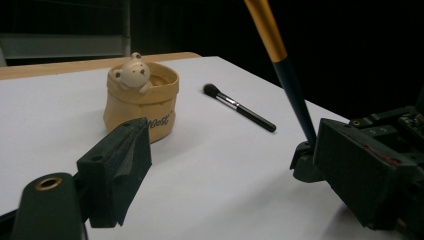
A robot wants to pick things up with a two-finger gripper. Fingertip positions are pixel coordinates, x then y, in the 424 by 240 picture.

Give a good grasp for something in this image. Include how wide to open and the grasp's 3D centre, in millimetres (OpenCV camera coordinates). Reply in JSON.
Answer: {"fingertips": [[214, 105], [232, 97]], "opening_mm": 54, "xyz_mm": [21, -34, 386]}

